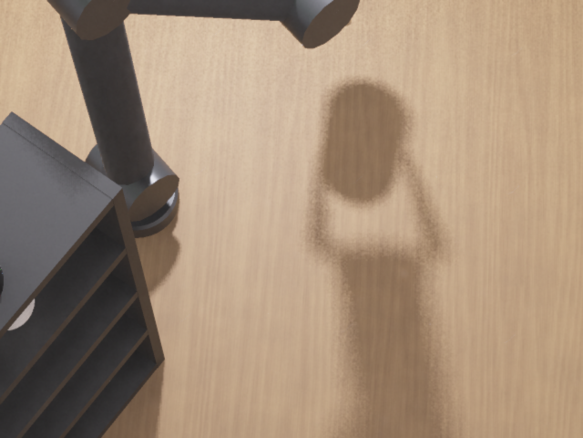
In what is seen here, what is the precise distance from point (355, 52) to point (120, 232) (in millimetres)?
726

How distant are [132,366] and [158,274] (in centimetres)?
14.3

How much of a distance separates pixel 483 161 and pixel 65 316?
2.532 ft

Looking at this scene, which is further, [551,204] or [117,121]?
[551,204]

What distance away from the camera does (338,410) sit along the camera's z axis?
234.1 cm

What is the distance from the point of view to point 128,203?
233.7cm

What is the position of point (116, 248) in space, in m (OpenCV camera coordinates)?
(-0.198, 0.033, 1.979)

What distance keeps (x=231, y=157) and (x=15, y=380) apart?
2.183 ft

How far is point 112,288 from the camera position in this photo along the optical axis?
210.6cm

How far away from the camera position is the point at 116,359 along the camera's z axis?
7.263 ft

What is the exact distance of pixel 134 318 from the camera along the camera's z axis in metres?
2.227

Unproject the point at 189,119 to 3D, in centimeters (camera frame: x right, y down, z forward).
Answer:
(-14.7, -14.3, 251.7)

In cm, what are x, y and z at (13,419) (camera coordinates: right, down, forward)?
(-32.4, 23.3, 204.3)

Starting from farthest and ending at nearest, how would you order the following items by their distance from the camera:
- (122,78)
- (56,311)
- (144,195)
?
(144,195), (122,78), (56,311)

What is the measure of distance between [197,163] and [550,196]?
1.642ft

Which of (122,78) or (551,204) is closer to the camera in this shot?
(122,78)

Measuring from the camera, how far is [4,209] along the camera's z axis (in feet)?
6.074

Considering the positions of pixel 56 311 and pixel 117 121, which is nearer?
pixel 56 311

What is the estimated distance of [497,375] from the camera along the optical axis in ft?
7.734

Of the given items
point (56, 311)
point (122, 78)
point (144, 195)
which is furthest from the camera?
point (144, 195)

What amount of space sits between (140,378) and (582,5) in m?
0.855

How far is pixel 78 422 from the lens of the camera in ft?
7.622

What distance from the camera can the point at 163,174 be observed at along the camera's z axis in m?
2.341
